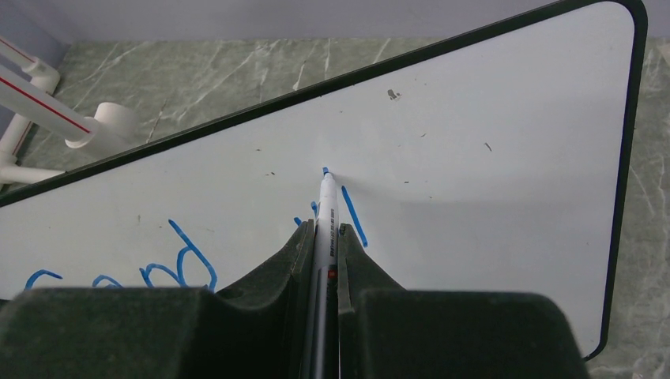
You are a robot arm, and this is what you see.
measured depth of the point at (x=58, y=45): 25.9 inches
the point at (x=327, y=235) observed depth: 5.0 inches
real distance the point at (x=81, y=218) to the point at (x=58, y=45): 26.6 inches
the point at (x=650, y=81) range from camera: 15.5 inches
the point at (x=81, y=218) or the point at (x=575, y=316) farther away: the point at (x=575, y=316)
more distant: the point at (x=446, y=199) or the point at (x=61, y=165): the point at (x=61, y=165)
